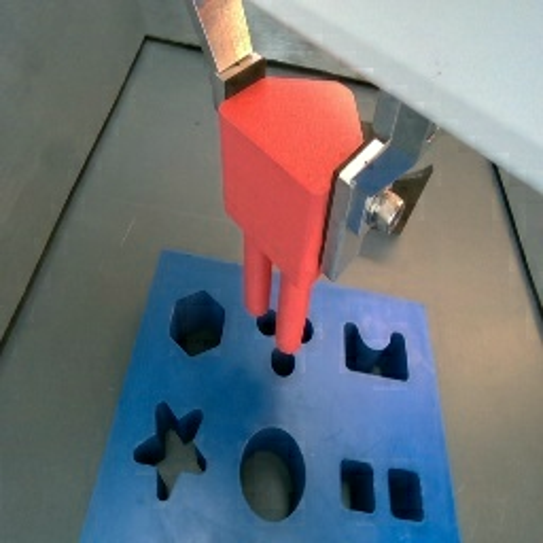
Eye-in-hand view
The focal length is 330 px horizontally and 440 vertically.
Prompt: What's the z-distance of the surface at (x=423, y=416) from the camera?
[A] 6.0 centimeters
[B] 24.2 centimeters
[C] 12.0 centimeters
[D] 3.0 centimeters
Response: [B]

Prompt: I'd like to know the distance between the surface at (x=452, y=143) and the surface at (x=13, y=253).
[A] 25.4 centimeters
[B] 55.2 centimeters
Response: [B]

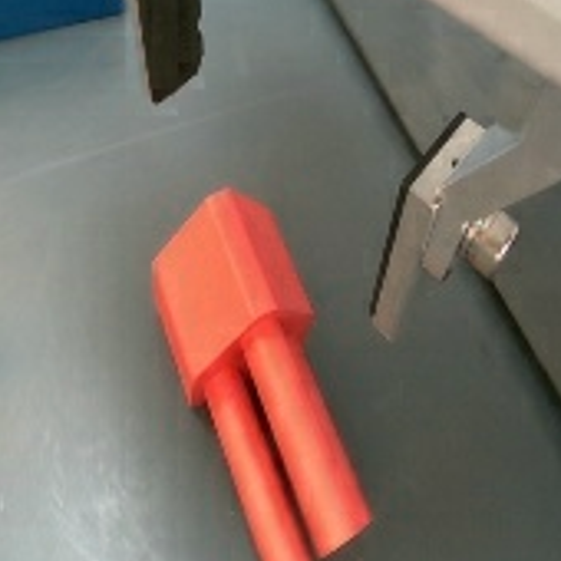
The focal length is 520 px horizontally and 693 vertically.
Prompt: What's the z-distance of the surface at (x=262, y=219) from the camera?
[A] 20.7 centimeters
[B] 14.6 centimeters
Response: [A]

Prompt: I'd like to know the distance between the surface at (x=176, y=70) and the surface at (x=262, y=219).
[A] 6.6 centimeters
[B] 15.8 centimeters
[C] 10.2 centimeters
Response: [A]

